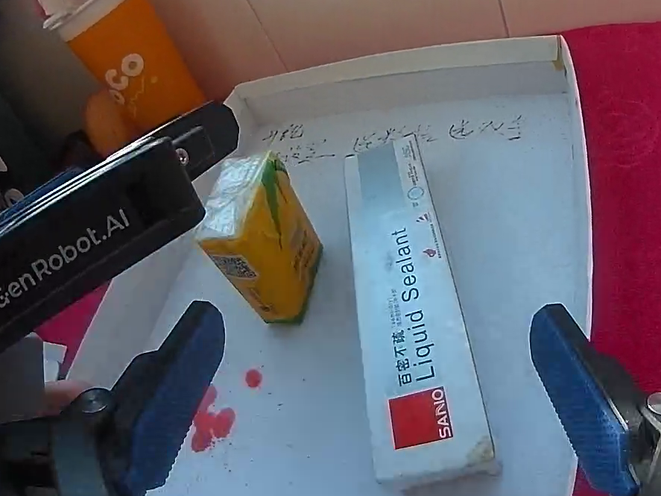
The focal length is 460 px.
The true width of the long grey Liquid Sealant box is 4.1 cm.
